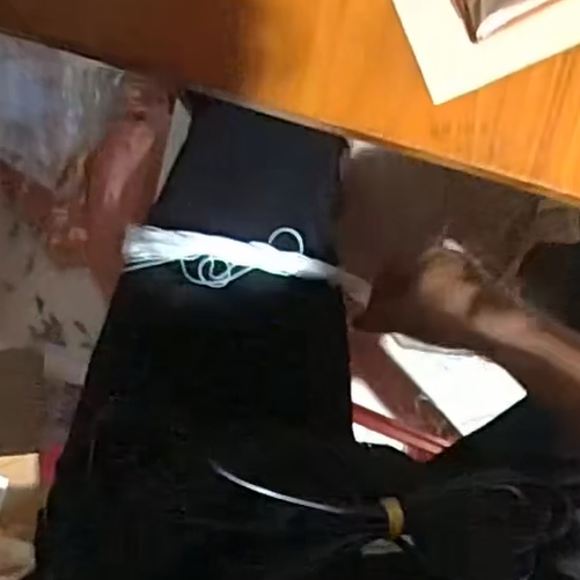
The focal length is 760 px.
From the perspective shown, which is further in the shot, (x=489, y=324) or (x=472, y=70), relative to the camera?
(x=489, y=324)

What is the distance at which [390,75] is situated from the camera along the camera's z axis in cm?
32.6

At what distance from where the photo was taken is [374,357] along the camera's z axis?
1032 millimetres

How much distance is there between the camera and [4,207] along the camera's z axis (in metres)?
0.992

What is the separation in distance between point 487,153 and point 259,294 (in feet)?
0.679

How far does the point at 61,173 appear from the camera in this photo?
98.0 cm

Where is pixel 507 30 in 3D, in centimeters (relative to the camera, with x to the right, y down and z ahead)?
(8.8, -10.3, 31.7)

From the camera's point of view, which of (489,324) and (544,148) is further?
(489,324)

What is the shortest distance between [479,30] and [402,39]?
0.032 meters

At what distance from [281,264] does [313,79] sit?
0.186m

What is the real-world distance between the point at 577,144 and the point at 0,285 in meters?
0.829

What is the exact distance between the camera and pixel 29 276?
101.5 centimetres

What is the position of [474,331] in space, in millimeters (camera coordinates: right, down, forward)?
(110, 26, 451)

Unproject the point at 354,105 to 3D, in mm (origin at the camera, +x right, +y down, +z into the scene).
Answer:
(27, -76, 326)

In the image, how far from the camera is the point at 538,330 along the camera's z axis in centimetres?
41.9

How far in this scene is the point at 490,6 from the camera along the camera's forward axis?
312 mm

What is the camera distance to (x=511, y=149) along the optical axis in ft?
1.056

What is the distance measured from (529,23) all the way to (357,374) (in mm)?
732

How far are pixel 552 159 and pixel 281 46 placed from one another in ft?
0.401

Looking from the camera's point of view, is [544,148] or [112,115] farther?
[112,115]

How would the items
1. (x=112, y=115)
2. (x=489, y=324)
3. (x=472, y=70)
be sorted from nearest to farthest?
(x=472, y=70)
(x=489, y=324)
(x=112, y=115)

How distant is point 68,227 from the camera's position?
3.316ft

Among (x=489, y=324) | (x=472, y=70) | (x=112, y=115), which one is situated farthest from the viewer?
(x=112, y=115)
